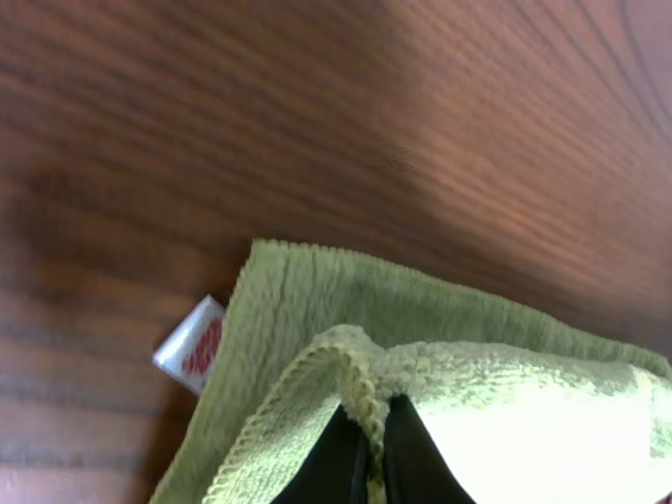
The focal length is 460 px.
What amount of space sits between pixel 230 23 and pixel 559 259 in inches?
7.26

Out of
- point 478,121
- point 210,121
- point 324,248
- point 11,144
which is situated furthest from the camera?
point 478,121

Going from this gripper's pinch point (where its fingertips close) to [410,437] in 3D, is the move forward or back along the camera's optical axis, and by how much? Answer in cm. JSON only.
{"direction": "back", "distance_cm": 2.5}

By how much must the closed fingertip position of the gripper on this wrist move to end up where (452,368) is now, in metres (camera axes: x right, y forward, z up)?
(0.025, 0.025, 0.002)

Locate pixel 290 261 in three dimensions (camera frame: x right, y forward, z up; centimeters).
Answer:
(-1.3, 13.4, -0.3)

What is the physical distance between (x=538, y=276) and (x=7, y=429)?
204 mm

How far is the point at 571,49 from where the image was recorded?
0.660ft

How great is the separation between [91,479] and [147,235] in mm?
64

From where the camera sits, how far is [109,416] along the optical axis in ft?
0.40

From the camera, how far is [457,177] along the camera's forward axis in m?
0.17

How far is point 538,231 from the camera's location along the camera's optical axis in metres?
0.21

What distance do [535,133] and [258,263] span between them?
141 millimetres

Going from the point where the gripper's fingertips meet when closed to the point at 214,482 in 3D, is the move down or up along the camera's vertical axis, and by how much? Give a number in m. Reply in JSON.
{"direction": "down", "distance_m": 0.027}

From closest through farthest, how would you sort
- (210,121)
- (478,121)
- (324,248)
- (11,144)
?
(11,144) → (210,121) → (324,248) → (478,121)

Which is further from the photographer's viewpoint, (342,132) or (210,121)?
(342,132)

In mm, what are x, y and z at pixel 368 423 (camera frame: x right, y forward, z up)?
(6, 77, -29)

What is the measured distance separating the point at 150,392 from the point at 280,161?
7.2cm

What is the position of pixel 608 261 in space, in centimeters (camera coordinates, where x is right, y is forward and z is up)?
(15.8, 25.0, -0.5)

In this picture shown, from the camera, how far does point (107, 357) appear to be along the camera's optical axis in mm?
118

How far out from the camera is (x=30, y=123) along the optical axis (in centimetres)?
10.2

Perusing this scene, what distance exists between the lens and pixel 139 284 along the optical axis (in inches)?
4.68

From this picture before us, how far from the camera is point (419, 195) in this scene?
0.16m

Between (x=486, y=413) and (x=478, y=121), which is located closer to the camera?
(x=486, y=413)

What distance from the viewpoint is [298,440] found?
0.12m

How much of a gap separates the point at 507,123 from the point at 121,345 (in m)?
0.16

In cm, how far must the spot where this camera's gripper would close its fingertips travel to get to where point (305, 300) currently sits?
4.6

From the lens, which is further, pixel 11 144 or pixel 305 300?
pixel 305 300
